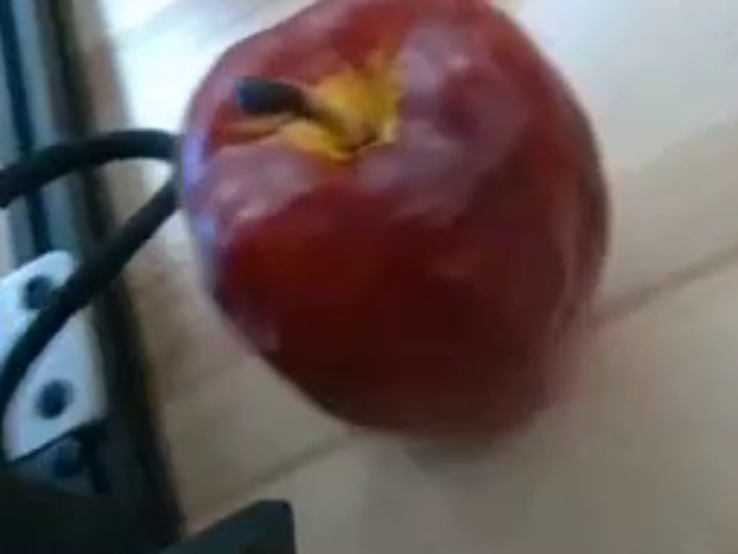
Question: What's the range from the camera to the surface at (581, 386)?
Answer: Looks like 19.5 cm.

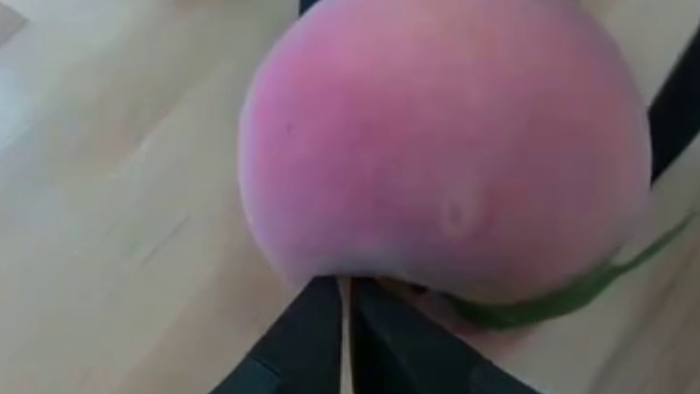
Question: What's the range from the camera to the surface at (605, 391)?
Answer: Looks like 14.3 cm.

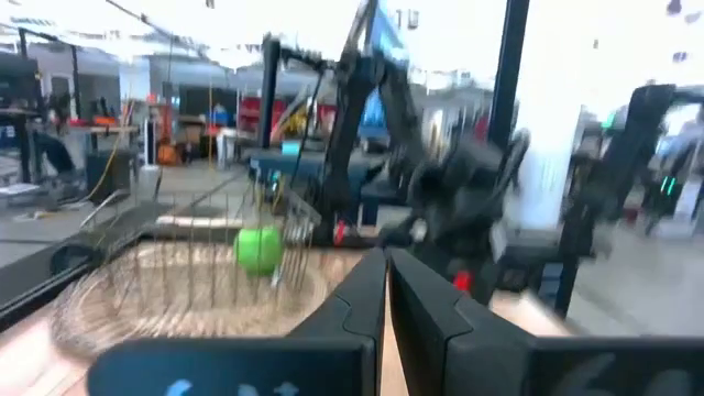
Question: What's the range from the camera to the surface at (67, 75)?
Answer: Looks like 357.6 cm.

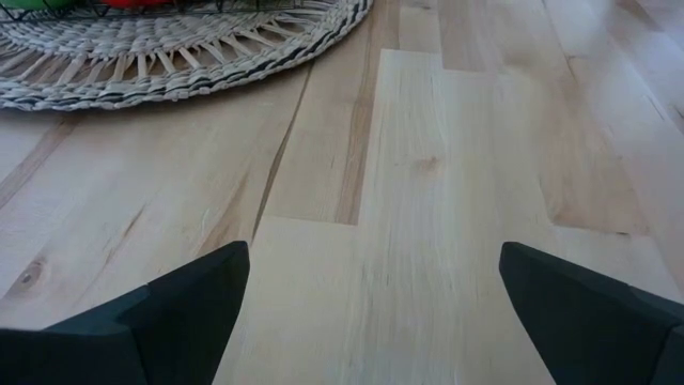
Question: What's the range from the camera to the surface at (431, 272)?
Answer: Looks like 14.1 cm.

